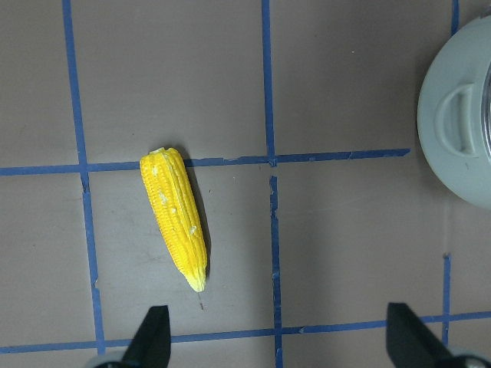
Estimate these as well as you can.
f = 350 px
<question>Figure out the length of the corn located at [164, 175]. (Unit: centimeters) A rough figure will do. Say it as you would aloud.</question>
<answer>nineteen centimetres</answer>
